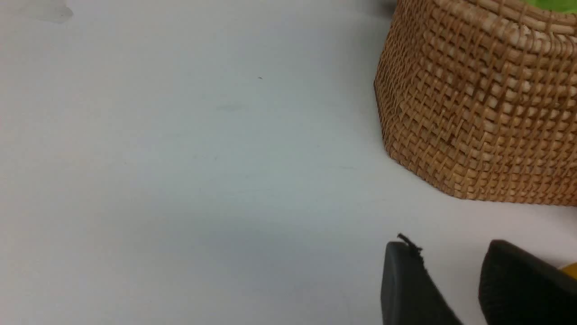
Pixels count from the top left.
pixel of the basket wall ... (478, 113)
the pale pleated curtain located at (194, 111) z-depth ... no pale pleated curtain visible
